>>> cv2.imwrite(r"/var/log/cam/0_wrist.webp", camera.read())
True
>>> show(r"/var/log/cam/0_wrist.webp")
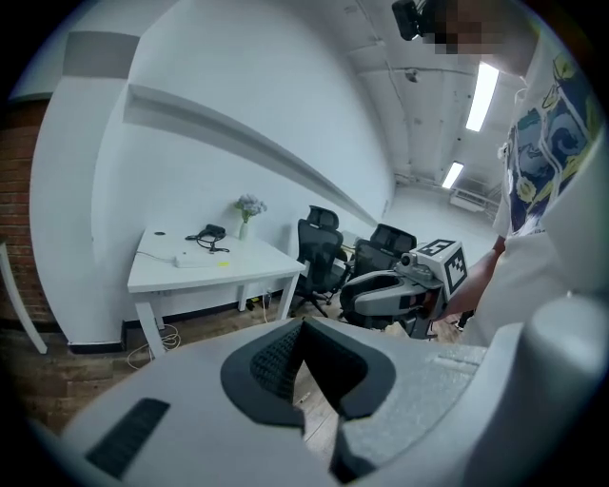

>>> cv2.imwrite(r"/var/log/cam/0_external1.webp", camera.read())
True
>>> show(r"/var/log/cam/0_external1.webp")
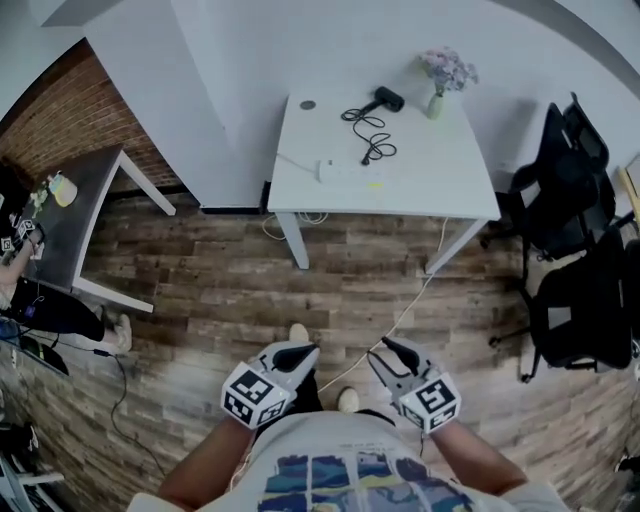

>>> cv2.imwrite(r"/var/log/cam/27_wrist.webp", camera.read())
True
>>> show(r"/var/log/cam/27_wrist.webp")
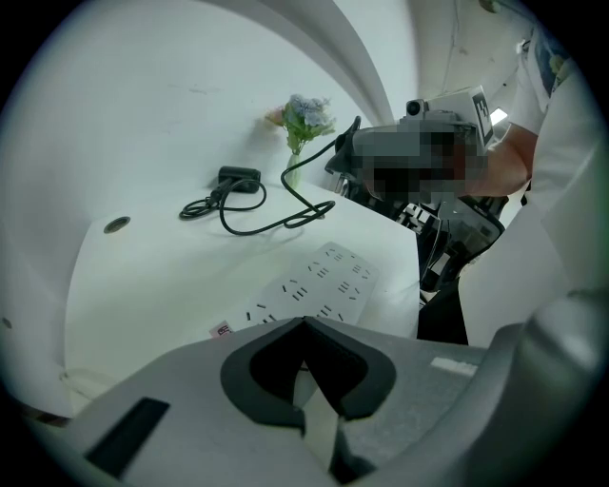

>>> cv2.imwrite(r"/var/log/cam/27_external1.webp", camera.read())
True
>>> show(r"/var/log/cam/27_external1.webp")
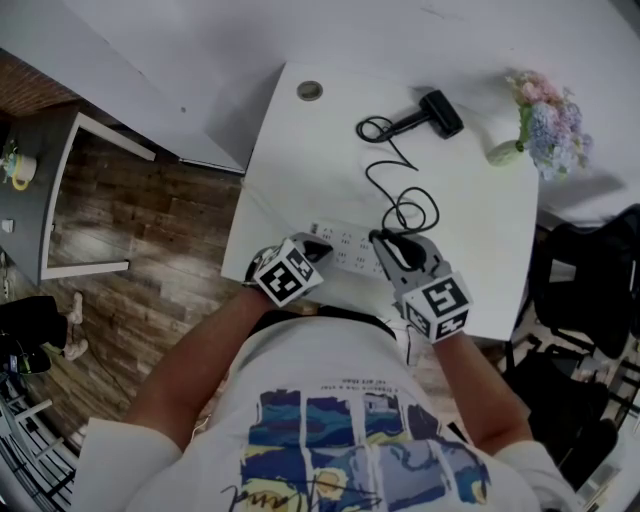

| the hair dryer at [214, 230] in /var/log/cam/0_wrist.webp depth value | 86 cm |
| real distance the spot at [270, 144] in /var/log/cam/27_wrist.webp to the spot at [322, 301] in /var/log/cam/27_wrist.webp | 60 cm |
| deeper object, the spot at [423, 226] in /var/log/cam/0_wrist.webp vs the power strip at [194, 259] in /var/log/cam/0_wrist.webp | the spot at [423, 226] in /var/log/cam/0_wrist.webp |
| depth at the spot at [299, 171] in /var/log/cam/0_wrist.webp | 138 cm |
